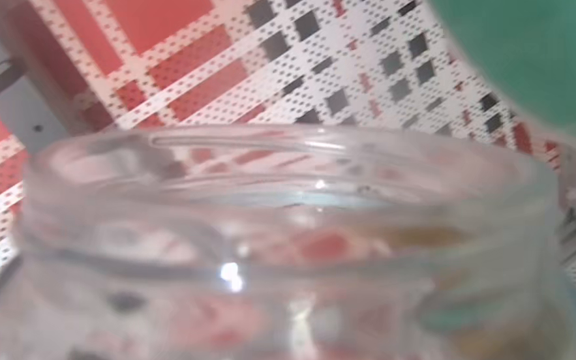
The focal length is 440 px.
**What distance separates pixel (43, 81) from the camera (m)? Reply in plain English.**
The camera is 0.290 meters from pixel (43, 81).

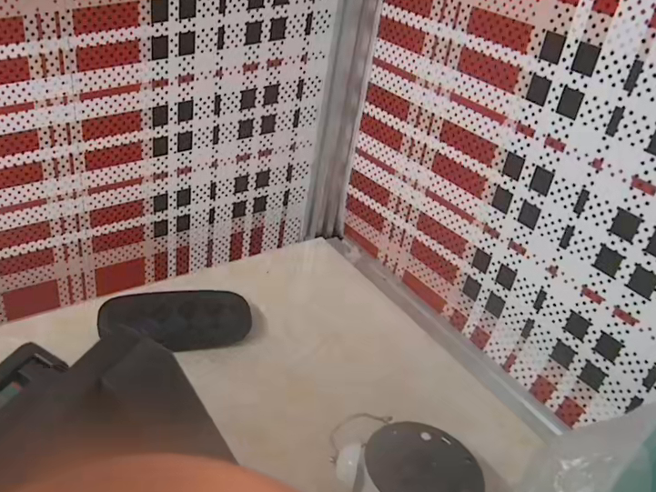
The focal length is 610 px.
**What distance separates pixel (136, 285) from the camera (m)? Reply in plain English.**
The camera is 0.761 meters from pixel (136, 285).

